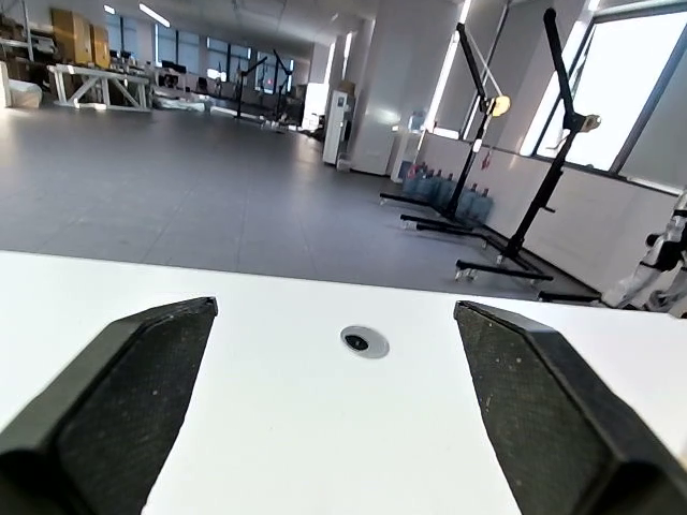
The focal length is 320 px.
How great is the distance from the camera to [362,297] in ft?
1.483

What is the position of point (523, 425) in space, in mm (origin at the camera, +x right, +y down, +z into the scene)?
(37, 29, 66)

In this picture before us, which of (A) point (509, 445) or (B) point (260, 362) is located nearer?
(A) point (509, 445)

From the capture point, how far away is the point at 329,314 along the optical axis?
0.400 meters

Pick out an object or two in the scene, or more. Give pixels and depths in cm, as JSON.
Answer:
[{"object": "small round grommet", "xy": [364, 341], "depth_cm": 36.8}]

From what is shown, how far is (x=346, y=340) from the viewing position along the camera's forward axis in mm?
363

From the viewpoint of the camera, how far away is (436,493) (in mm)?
237

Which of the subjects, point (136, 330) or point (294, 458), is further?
point (294, 458)

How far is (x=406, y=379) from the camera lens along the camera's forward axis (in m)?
0.331

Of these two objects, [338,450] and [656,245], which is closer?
[338,450]

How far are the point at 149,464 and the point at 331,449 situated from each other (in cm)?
20.4

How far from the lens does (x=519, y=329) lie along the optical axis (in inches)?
2.77

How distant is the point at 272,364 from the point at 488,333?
26.0 centimetres

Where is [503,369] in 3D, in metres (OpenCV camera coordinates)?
(0.037, 0.020, 0.075)

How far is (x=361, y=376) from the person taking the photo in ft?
1.053

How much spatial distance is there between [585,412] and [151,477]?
83 mm

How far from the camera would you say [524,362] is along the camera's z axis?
0.220ft
